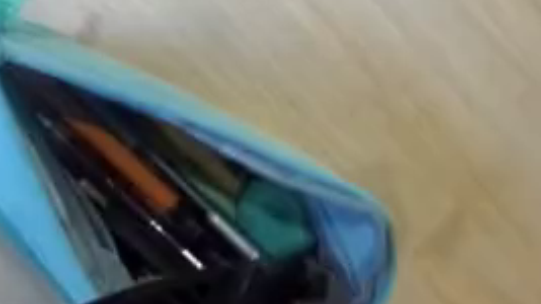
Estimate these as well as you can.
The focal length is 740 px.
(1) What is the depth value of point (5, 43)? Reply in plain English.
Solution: The estimated depth of point (5, 43) from the camera is 30.5cm.
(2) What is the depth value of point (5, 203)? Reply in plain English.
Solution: The estimated depth of point (5, 203) from the camera is 35.0cm.
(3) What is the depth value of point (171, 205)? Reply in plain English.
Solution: The estimated depth of point (171, 205) from the camera is 34.5cm.
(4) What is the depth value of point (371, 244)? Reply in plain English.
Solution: The estimated depth of point (371, 244) from the camera is 30.4cm.
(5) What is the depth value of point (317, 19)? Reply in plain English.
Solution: The estimated depth of point (317, 19) from the camera is 42.7cm.
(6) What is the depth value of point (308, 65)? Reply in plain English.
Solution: The estimated depth of point (308, 65) from the camera is 41.6cm.
